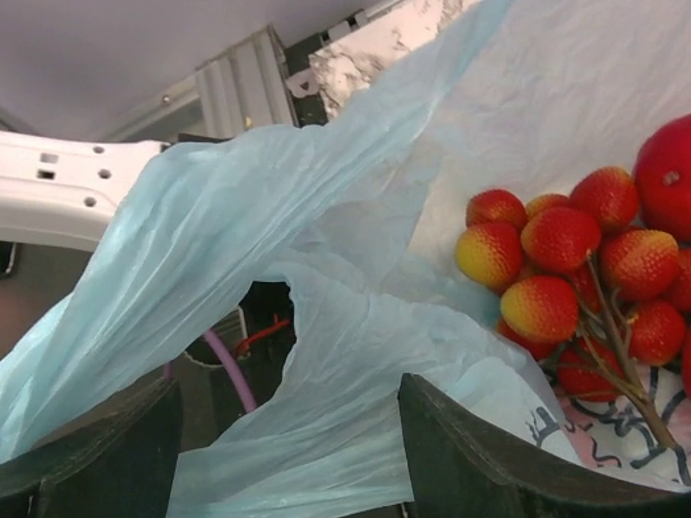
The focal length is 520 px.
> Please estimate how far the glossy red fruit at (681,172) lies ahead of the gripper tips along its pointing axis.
15.3 centimeters
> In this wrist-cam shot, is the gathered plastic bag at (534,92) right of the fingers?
yes
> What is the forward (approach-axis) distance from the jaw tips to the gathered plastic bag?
29.8 centimeters
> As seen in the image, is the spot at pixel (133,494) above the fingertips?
no
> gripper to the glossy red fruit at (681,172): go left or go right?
right
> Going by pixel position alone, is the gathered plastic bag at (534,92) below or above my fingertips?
above
